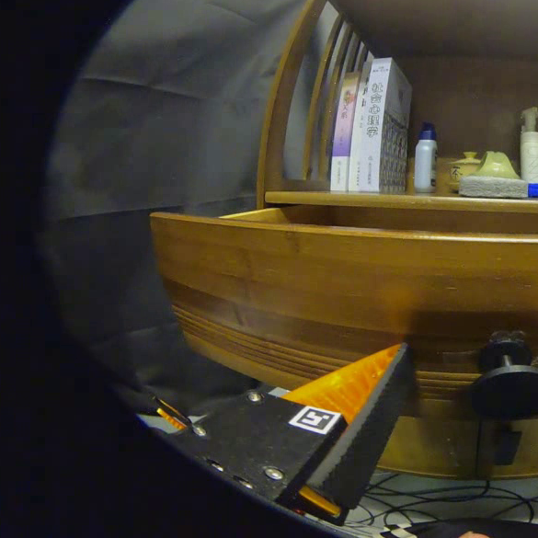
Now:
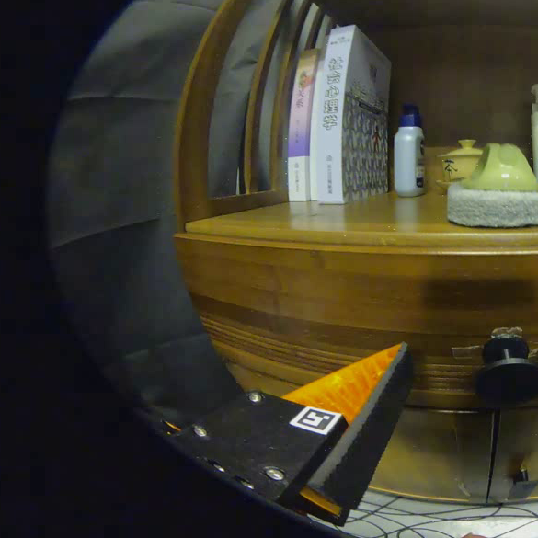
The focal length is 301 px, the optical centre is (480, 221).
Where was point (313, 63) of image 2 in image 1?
[355, 84]
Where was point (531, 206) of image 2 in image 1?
[510, 186]
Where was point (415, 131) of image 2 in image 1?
[431, 144]
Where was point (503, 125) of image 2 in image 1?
[499, 142]
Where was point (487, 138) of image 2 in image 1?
[486, 150]
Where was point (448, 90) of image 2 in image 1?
[456, 112]
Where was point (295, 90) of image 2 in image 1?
[340, 104]
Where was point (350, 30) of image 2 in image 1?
[388, 62]
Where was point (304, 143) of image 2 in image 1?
[347, 147]
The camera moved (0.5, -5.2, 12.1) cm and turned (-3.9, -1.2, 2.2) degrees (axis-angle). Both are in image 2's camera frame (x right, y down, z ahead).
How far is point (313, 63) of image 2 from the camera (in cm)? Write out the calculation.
Same point in image 1: (355, 84)
Lens distortion: too large to triangulate
Depth by eye ≈ 30.4 cm
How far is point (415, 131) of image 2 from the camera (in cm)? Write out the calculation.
Same point in image 1: (431, 144)
Lens distortion: too large to triangulate
Depth by eye ≈ 37.5 cm
